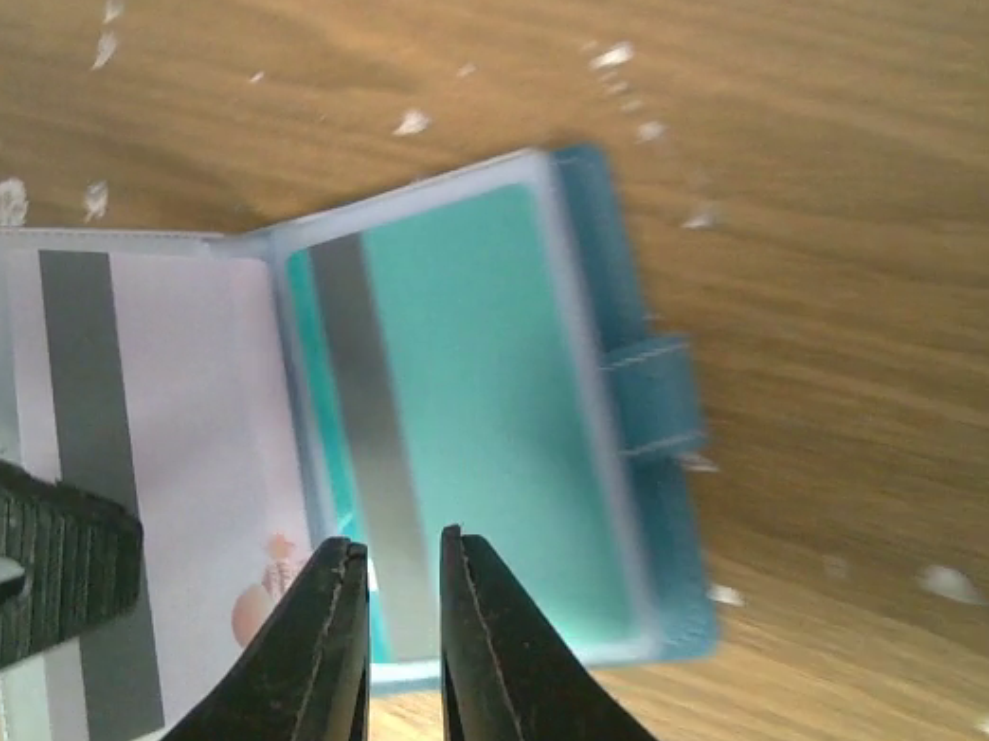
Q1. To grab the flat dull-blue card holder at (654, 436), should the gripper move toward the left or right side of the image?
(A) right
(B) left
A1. A

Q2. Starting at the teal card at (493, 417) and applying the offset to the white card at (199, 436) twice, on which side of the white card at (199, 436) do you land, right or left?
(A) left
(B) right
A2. A

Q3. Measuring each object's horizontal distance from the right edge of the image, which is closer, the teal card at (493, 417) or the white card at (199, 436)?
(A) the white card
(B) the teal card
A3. B

